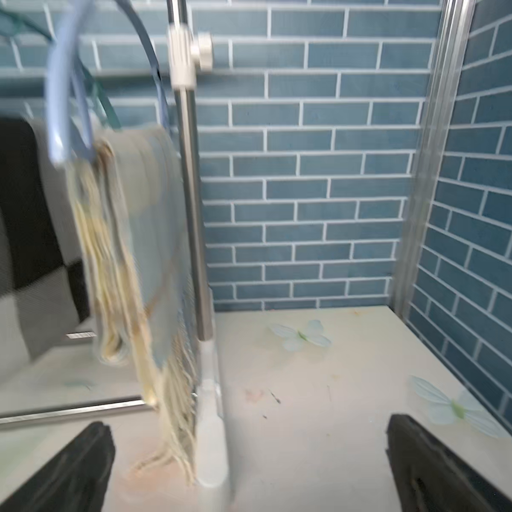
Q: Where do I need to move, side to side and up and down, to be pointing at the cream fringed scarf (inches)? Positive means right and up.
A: (-3.4, +1.5)
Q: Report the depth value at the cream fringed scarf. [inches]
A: 8.2
